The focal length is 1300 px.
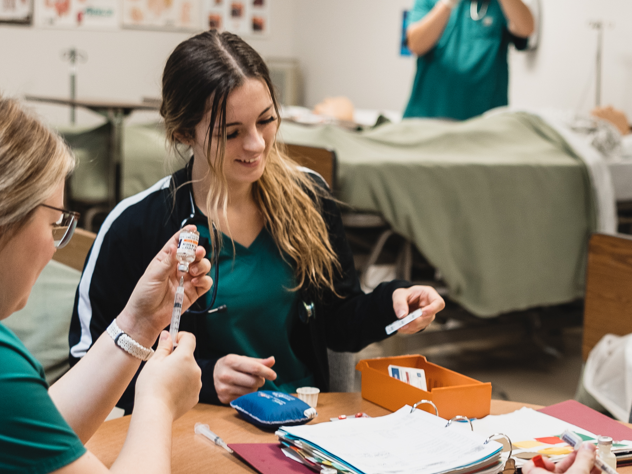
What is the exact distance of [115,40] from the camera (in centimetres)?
770

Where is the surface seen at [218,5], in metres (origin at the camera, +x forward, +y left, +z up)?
(8.01, 0.58, 1.41)

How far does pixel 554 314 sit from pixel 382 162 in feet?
4.67

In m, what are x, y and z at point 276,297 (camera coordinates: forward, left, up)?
(2.23, 0.06, -0.10)

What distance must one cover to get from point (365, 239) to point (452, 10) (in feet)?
4.46

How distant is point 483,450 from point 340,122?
373cm

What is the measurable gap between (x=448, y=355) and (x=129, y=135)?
1661 mm

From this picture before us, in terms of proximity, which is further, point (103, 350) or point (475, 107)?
point (475, 107)

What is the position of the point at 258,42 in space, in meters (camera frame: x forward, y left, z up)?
(8.22, 0.35, 1.22)

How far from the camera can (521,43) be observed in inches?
225

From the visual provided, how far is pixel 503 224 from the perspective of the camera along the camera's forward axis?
4.73 m

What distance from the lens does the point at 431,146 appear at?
4810mm

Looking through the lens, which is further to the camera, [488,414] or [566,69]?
[566,69]

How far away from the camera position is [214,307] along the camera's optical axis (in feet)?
7.09

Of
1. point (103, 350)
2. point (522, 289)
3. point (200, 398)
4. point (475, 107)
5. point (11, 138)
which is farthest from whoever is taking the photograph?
point (475, 107)

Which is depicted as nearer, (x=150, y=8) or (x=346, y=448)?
(x=346, y=448)

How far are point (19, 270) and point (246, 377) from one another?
0.52 meters

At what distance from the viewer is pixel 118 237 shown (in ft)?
7.17

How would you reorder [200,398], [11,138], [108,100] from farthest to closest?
[108,100] → [200,398] → [11,138]

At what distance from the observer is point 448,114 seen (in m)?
5.80

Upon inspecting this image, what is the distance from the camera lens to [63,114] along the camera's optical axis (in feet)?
25.0

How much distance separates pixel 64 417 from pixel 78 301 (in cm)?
62

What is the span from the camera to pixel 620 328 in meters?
3.68
